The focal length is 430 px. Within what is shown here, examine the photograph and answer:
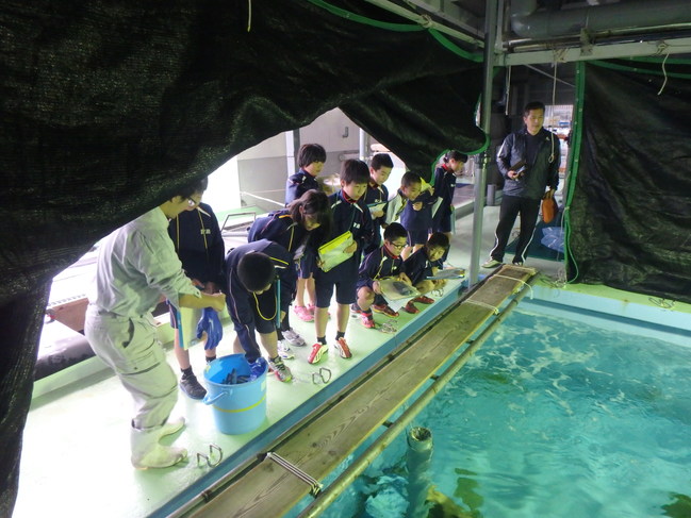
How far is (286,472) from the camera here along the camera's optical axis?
5.57 ft

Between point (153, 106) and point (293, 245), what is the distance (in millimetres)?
1663

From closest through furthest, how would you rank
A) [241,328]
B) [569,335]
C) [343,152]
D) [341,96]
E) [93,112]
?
[93,112], [341,96], [241,328], [569,335], [343,152]

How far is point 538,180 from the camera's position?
4.45 metres

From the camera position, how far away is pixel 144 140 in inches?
47.2

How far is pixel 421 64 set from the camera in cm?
264

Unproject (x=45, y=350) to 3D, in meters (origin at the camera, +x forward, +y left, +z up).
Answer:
(2.75, 1.92, -0.59)

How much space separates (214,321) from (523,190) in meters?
3.42

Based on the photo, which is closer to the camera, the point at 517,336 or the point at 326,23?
the point at 326,23

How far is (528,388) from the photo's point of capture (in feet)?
11.6

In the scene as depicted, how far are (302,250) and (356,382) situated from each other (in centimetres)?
99

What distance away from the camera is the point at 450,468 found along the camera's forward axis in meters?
2.86

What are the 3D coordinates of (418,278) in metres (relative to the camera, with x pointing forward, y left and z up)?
(3.64, -0.62, -0.16)

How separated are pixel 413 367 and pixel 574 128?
316 centimetres

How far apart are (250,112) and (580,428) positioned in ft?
10.3

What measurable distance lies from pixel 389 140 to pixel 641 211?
2973mm

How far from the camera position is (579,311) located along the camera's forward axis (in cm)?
447

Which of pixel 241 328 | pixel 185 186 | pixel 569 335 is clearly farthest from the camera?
pixel 569 335

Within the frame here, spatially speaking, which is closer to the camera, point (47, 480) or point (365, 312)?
point (47, 480)

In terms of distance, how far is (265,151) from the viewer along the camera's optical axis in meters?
6.67

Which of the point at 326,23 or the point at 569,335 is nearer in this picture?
the point at 326,23

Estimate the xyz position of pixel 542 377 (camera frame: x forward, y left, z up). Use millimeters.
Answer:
(3654, -1673, -1004)

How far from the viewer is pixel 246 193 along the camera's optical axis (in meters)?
6.60
